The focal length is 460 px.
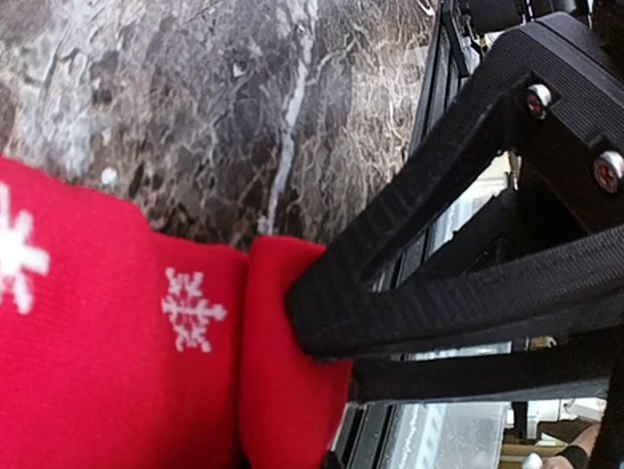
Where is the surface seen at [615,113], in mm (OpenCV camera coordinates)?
(57, -22, 71)

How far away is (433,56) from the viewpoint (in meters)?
0.303

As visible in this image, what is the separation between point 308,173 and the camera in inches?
5.16

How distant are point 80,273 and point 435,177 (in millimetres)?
64

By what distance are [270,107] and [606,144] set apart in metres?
0.080

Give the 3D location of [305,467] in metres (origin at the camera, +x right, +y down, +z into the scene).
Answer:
(-0.001, 0.043, 0.078)

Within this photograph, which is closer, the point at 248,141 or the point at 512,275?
the point at 512,275

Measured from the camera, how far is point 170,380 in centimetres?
7.4

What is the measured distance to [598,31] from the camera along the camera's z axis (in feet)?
0.265

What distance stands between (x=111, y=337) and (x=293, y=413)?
0.121ft

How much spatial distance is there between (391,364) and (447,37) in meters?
0.343

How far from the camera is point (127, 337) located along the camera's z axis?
0.067 m

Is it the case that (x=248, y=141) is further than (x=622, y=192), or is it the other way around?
(x=248, y=141)

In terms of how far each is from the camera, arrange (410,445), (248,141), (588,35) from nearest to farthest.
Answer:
1. (588,35)
2. (248,141)
3. (410,445)

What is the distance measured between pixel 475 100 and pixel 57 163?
77 mm

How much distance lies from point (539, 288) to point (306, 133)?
84mm

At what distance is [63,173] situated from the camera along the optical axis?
0.063 meters

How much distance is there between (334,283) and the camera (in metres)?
0.085

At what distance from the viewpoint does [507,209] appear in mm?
122

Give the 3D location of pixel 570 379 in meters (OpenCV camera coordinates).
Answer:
(0.060, 0.033, 0.091)

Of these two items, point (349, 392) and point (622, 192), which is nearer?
point (622, 192)

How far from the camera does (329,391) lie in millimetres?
88

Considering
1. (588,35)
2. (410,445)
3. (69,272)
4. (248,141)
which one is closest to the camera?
(69,272)
